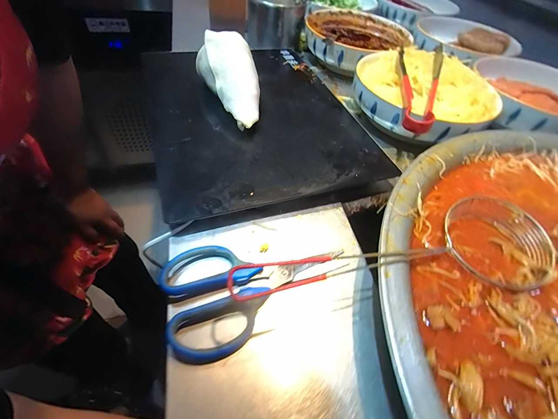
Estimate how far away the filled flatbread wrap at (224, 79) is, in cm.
39.7
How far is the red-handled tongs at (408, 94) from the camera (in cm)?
41.2
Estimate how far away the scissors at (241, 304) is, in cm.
26.6
